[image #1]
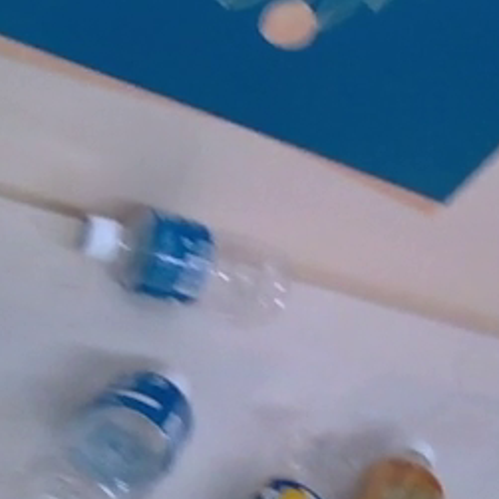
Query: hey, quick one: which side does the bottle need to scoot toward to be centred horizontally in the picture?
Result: right
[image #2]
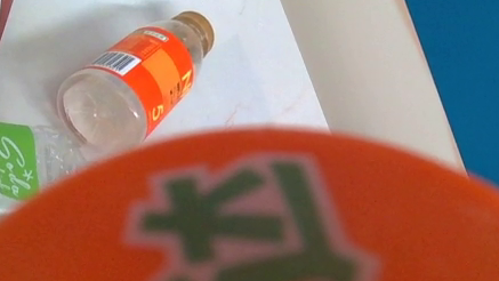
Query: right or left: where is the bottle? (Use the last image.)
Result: left
